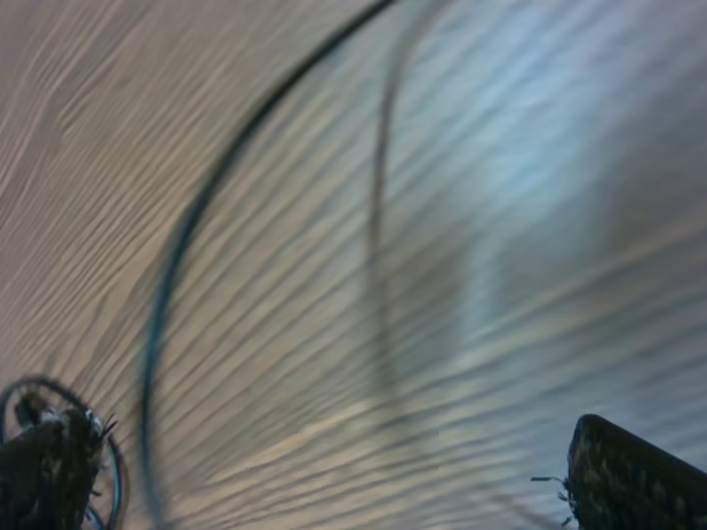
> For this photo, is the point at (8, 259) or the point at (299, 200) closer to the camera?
the point at (299, 200)
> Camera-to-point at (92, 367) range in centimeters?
28.6 centimetres
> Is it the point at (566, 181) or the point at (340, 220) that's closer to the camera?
the point at (566, 181)
